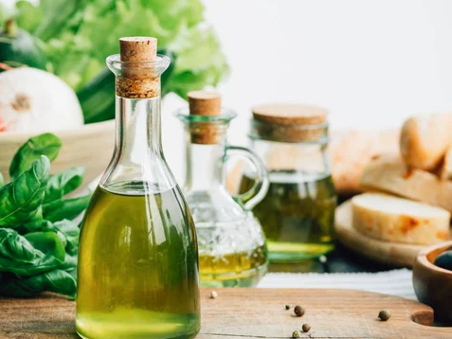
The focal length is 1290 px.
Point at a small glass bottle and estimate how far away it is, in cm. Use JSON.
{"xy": [138, 224], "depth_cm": 81.7}
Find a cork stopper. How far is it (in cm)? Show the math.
Pixel: (290, 122)
Edges: (253, 121), (327, 124)
Span in pixels = √((327 - 253)² + (124 - 121)²) = 74 px
Physical span ≈ 6.1 cm
Distance = focal length · physical span / span in pixels = 1290 · 6.1 / 74 = 106.3 cm
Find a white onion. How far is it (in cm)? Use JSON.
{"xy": [34, 101], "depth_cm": 110.4}
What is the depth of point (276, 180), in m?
1.065
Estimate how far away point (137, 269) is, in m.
0.815
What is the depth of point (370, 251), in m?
1.090
